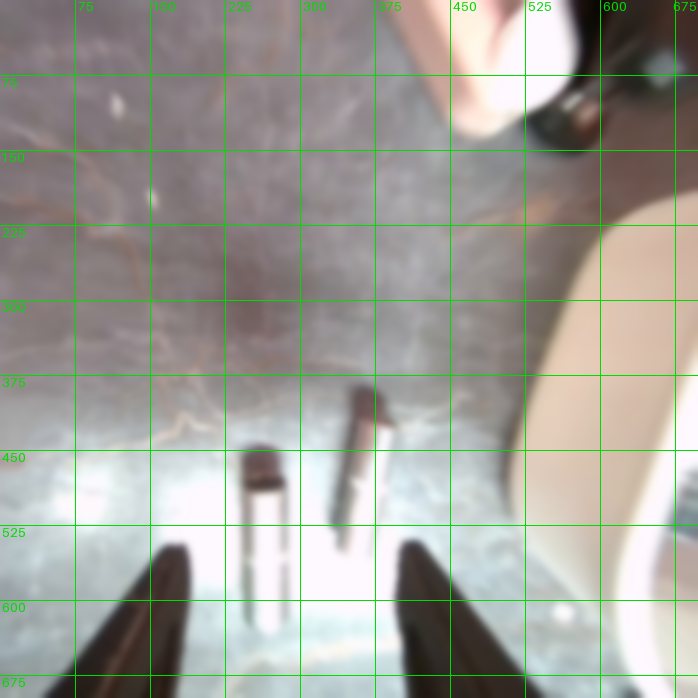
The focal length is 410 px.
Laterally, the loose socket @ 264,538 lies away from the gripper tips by 0.9 cm left.
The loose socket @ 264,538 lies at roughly 14.0 cm from the camera.
